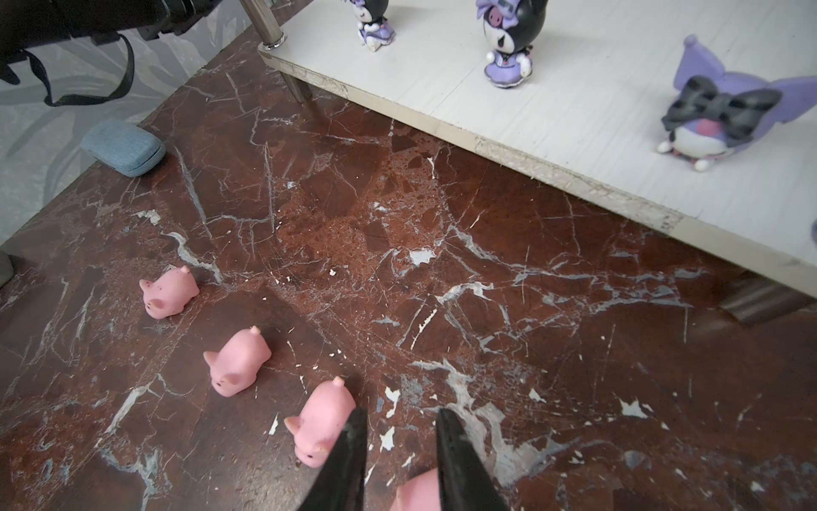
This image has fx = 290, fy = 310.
- If the wrist turned the camera toward the pink pig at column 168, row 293, would it be turning left or right?
= left
- Suppose the pink pig stays put and the gripper edges right from the camera's view. Does the gap between them shrink?
= no
